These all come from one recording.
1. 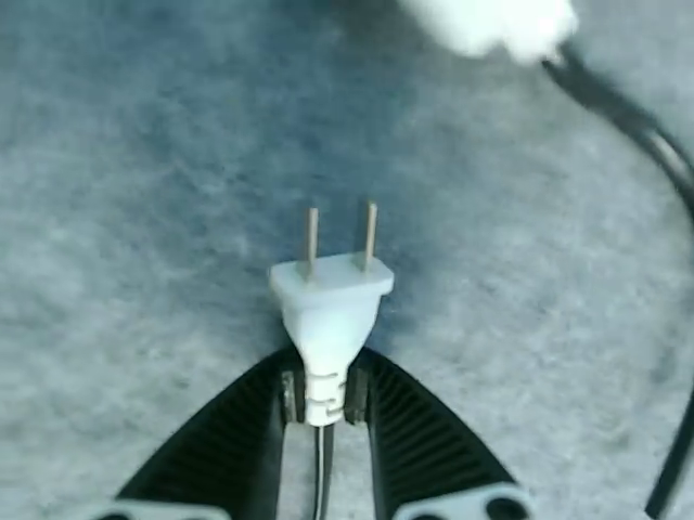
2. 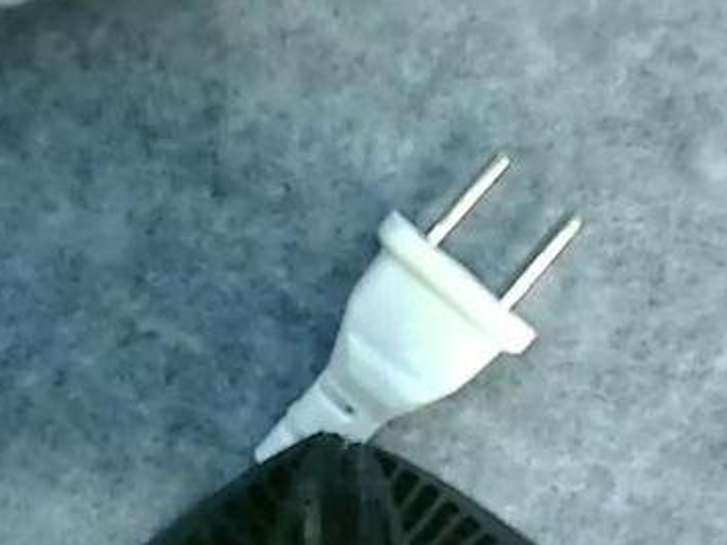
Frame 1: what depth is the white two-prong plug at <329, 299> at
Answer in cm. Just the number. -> 10.0
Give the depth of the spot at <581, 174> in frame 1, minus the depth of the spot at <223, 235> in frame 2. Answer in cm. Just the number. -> -2.1
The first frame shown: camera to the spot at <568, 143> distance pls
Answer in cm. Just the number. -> 10.7
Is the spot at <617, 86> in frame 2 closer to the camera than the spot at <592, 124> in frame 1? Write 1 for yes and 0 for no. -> 0
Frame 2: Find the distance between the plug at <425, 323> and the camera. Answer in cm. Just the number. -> 12.3
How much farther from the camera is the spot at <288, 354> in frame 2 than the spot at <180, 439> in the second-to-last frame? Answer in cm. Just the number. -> 4.2
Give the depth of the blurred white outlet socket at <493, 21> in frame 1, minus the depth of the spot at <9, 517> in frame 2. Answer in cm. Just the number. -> -3.7
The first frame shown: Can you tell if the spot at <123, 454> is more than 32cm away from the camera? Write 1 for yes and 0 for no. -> 0
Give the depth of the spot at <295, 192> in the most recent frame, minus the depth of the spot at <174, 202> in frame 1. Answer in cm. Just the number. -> 2.4
